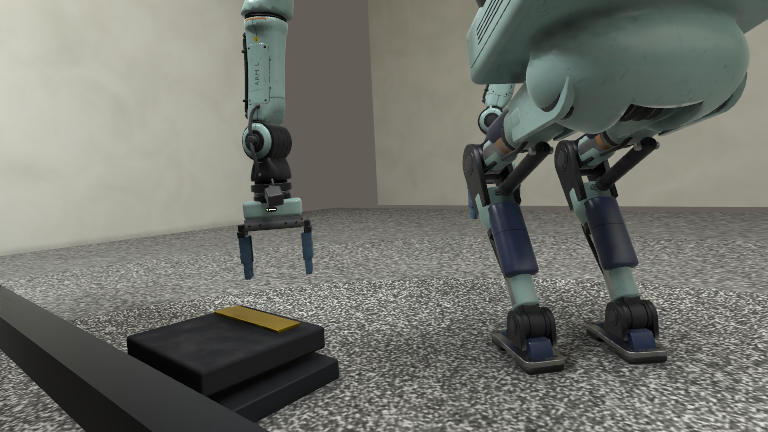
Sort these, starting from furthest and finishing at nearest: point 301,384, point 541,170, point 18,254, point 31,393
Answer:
point 541,170
point 18,254
point 31,393
point 301,384

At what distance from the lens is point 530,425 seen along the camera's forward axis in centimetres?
60.0

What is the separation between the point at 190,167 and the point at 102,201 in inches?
25.41

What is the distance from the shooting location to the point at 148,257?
7.175 feet

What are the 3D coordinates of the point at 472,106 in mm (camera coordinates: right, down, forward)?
(869, -1075, 4349)

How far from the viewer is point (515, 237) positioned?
2.705ft

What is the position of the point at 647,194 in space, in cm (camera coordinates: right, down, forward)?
(206.8, -16.9, 347.5)

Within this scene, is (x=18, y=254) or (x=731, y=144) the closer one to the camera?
(x=18, y=254)

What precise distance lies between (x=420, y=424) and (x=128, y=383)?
431 millimetres

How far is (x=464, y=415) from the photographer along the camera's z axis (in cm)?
63.2

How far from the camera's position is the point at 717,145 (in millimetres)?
3167

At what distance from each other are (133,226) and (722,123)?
4179mm

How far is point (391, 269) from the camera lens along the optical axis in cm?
163.1

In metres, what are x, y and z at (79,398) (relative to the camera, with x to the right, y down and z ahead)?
(-0.213, 0.127, 0.309)

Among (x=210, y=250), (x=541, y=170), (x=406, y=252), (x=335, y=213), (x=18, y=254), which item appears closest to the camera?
(x=406, y=252)

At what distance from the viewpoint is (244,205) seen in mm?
747

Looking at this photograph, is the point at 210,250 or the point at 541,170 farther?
the point at 541,170

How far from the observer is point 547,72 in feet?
1.90

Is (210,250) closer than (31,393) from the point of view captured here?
No

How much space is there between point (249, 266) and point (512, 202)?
506 mm

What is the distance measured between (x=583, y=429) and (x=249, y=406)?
17.98 inches

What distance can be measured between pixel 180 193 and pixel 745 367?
3329 millimetres

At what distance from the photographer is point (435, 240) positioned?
7.464 feet
